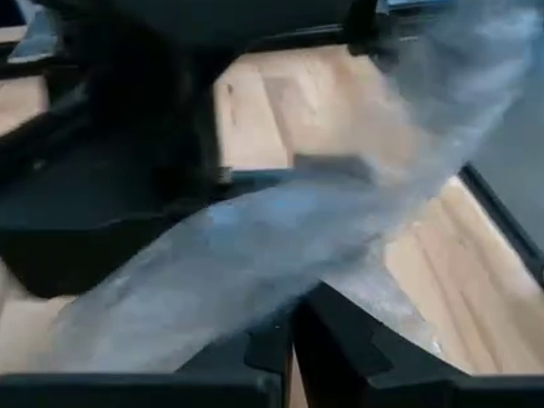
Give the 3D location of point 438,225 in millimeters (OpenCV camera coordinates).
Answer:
(128, 17, 326)

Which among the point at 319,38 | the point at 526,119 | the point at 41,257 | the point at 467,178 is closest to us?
the point at 41,257

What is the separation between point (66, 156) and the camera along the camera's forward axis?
0.12m

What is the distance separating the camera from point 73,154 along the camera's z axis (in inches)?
4.67

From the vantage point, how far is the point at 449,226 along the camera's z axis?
324mm

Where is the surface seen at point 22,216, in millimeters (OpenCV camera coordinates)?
(-67, 3, 110)

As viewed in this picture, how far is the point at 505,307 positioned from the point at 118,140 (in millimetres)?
262

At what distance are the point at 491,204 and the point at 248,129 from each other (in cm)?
23.2

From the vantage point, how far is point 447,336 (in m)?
0.26

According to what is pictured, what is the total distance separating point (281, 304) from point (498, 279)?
0.843 feet

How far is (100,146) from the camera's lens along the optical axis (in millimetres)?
119

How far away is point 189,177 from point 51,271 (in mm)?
49

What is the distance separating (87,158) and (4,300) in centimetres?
22.4

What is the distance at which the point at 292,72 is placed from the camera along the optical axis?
518 mm

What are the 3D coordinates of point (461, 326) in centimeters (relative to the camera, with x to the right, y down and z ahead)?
(11.9, 7.7, 26.3)

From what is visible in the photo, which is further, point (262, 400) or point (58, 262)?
point (58, 262)

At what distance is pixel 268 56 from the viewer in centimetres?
55.2

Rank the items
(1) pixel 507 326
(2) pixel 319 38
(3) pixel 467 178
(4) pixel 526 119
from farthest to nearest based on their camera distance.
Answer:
(4) pixel 526 119, (2) pixel 319 38, (3) pixel 467 178, (1) pixel 507 326

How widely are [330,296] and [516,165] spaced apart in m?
1.61

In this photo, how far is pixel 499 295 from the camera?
10.96 inches

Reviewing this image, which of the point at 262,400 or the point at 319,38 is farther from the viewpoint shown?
the point at 319,38

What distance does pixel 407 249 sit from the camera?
12.16 inches

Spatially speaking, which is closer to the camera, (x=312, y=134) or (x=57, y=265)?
(x=57, y=265)
